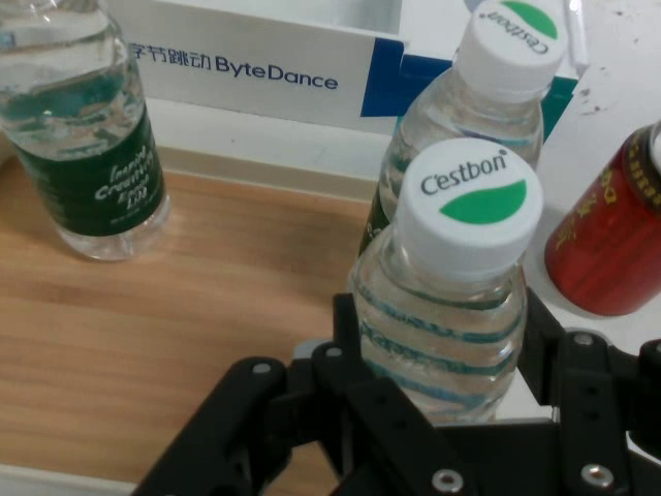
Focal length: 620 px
closest to lens, the spot at pixel (554, 242) or the spot at pixel (83, 475) ... spot at pixel (83, 475)
estimated depth of the spot at pixel (619, 194) (millimetres) ... 311
lens-to-spot at pixel (589, 384) distance (millimetres) ... 123
the spot at pixel (25, 262) range from camera (millimetres) ... 341
the spot at pixel (575, 69) range from camera (millimetres) ... 372
the spot at pixel (517, 30) camera range (millimetres) ... 205
the spot at pixel (554, 242) → the spot at pixel (575, 69) length (millimetres) ... 103
